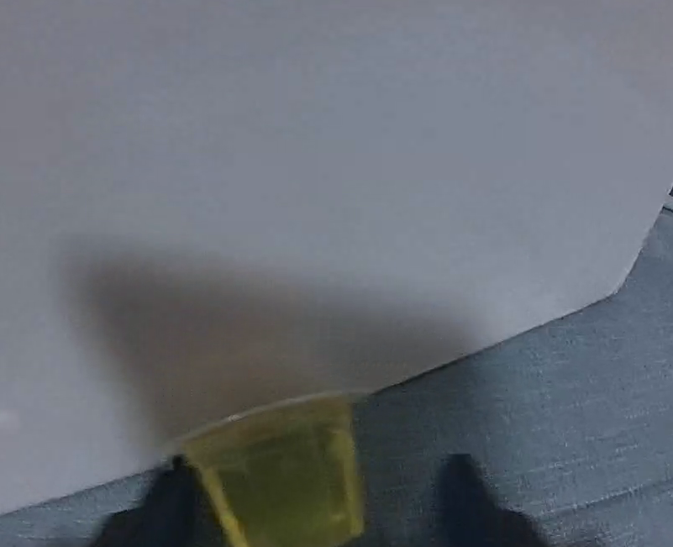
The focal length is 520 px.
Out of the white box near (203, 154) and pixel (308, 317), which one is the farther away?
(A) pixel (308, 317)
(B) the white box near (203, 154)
(A) pixel (308, 317)
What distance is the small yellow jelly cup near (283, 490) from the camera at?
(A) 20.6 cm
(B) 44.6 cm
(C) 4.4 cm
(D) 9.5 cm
(D) 9.5 cm
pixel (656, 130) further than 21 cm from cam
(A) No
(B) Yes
(A) No
